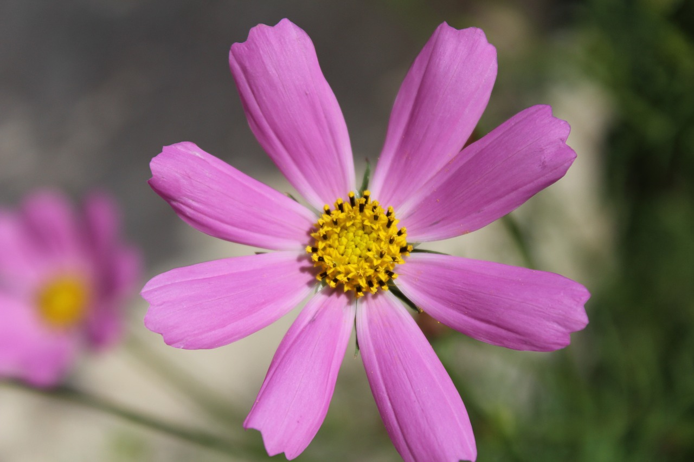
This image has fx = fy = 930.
How long do you think the pink petal at [294, 111] is?
Around 1.1 in, longest side.
What does the pink petal at [294, 111] measure across?
Probably around 0.5 in.
How far away from the viewer does the pink petal at [294, 111] sit?
5.6 in or so.
